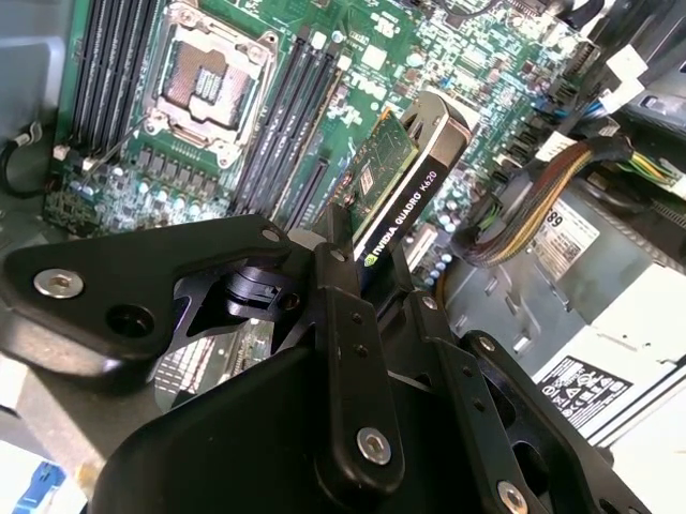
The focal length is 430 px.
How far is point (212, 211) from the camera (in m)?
0.341
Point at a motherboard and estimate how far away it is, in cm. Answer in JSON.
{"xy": [206, 109], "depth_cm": 30.0}
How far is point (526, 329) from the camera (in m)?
0.260
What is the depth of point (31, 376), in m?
0.061
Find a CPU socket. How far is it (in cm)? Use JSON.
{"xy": [212, 72], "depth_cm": 28.7}
